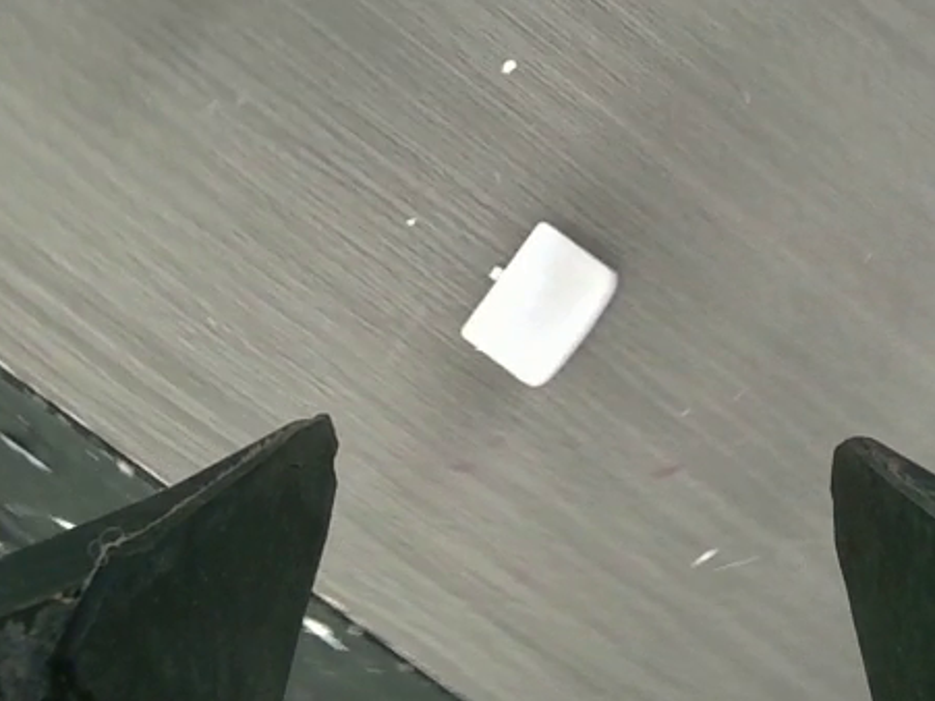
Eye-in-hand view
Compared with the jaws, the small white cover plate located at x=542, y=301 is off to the left.
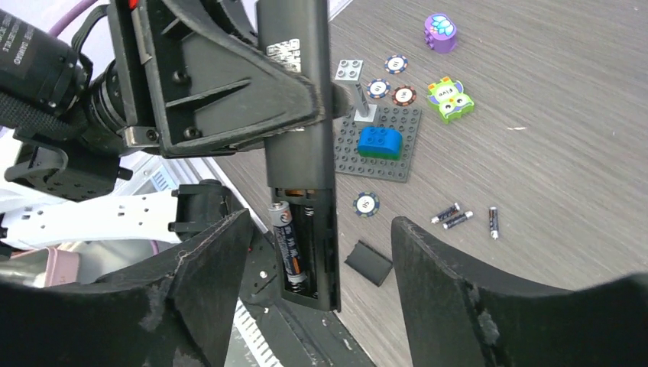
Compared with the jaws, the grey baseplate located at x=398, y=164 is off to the right.
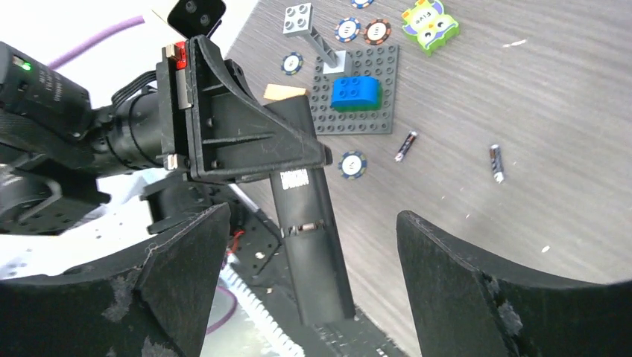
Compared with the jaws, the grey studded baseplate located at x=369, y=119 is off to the right.
